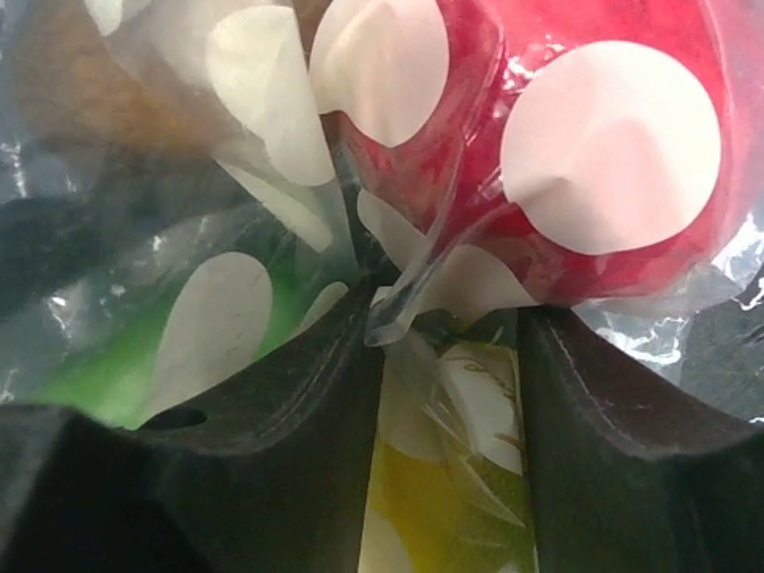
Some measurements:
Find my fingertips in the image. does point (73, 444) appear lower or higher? lower
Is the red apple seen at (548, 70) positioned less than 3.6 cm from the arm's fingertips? no
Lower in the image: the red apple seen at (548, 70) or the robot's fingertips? the robot's fingertips
